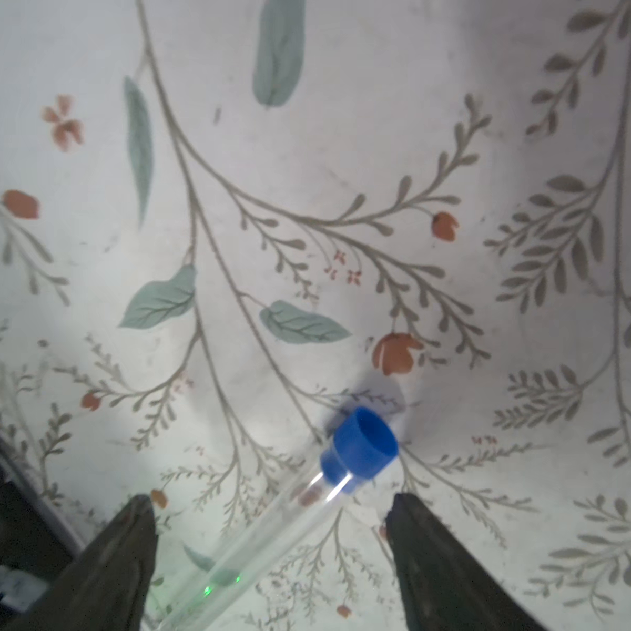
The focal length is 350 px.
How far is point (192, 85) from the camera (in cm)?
8.0
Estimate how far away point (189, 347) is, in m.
0.107
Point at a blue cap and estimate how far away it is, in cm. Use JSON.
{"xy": [360, 452], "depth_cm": 9.2}
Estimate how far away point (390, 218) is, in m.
0.083
